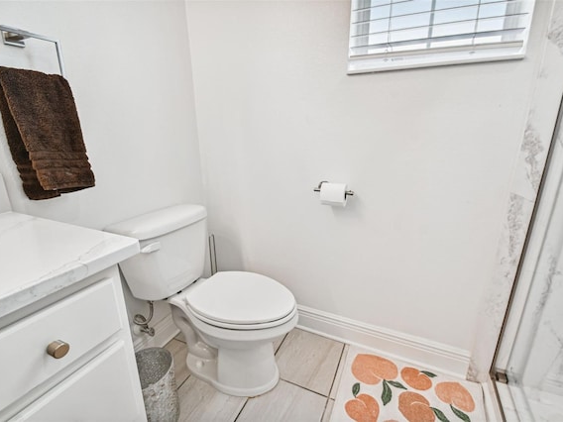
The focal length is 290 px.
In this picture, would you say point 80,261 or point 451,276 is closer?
point 80,261

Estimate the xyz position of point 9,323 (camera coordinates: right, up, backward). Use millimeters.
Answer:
(-444, -184, -486)

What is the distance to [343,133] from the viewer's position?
1.28 meters

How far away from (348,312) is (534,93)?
1.19 metres

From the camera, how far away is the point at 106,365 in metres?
0.65

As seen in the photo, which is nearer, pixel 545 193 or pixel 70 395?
pixel 70 395

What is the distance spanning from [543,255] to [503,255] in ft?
0.39

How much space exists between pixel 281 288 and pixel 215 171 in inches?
29.8

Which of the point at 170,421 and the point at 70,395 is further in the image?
the point at 170,421

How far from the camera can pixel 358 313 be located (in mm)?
1494

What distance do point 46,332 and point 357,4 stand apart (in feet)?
4.62

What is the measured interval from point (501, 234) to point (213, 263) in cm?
146

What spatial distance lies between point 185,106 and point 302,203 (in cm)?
78

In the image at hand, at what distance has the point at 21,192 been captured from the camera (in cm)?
94

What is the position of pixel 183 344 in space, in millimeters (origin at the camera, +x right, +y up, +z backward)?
(-528, -722, -1593)

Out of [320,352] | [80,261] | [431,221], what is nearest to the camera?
[80,261]

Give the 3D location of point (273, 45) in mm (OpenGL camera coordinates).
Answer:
(-37, 749, -1320)

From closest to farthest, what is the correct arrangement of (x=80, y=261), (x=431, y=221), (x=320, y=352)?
1. (x=80, y=261)
2. (x=431, y=221)
3. (x=320, y=352)

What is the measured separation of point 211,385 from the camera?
1.34m

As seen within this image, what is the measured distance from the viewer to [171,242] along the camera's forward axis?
4.06 ft

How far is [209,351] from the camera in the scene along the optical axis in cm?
143

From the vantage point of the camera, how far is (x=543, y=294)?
1.04 metres

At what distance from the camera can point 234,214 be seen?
1658mm
